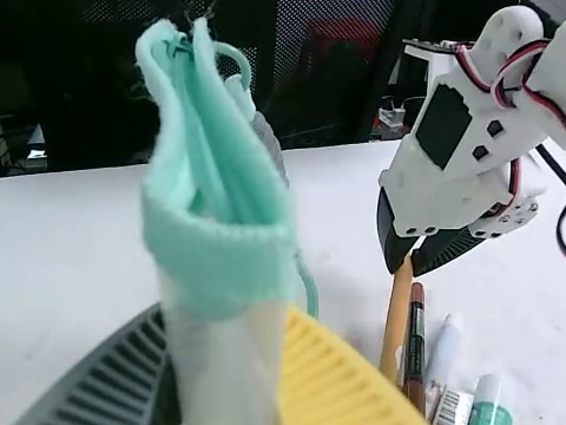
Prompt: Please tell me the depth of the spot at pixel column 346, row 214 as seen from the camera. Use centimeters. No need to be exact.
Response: 46 centimeters

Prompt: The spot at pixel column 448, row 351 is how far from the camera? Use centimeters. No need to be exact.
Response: 33 centimeters

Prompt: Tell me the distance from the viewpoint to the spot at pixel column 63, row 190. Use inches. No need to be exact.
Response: 18 inches

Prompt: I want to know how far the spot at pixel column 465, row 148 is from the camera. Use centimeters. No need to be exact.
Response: 26 centimeters

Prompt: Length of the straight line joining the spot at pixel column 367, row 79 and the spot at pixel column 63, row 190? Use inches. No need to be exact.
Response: 16 inches

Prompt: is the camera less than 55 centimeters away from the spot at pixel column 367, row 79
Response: nope

